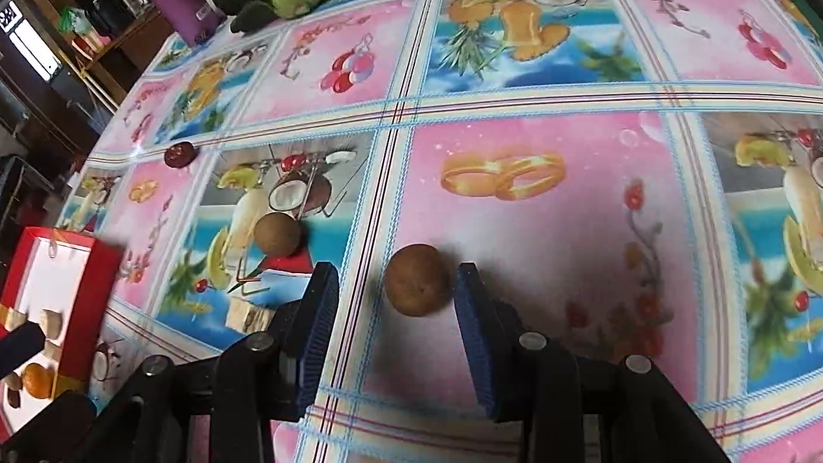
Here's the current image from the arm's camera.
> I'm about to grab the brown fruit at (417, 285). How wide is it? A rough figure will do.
2 centimetres
